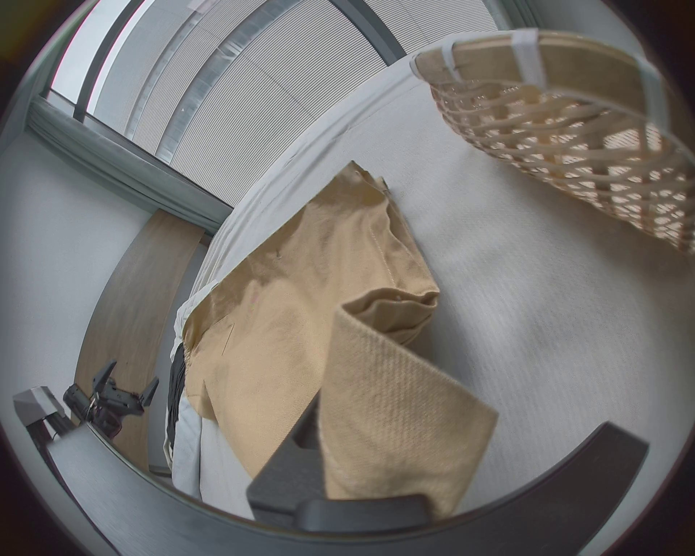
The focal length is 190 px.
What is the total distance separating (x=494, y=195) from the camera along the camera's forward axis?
91 mm

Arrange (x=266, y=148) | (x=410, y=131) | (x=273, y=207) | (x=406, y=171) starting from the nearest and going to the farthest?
(x=406, y=171), (x=410, y=131), (x=273, y=207), (x=266, y=148)

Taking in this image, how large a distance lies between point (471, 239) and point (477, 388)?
7.9 centimetres

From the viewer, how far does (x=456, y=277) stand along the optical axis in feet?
0.309

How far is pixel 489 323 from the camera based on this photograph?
0.245ft

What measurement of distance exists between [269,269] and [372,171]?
0.164 m

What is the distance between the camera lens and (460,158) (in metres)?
0.120

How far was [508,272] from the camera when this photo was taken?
0.075m

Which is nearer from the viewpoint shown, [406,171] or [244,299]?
[406,171]

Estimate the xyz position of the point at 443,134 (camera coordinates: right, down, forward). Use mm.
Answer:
(97, -144, 145)

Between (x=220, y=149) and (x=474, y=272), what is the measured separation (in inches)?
53.27

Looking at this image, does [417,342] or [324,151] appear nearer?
[417,342]

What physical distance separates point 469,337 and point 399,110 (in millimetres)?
339

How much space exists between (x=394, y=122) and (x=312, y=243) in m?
0.230

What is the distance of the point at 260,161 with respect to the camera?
967 millimetres

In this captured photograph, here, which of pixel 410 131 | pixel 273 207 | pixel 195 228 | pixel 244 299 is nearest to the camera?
pixel 410 131

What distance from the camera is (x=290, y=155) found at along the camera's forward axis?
63.0 cm

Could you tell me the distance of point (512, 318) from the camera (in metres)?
0.068

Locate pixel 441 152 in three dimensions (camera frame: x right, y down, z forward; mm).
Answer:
(85, -113, 138)

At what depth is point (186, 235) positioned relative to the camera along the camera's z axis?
1.004m

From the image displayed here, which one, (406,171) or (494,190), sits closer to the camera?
(494,190)

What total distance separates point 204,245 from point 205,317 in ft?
3.937

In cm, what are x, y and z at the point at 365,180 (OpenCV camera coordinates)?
(1.6, -8.2, 14.4)
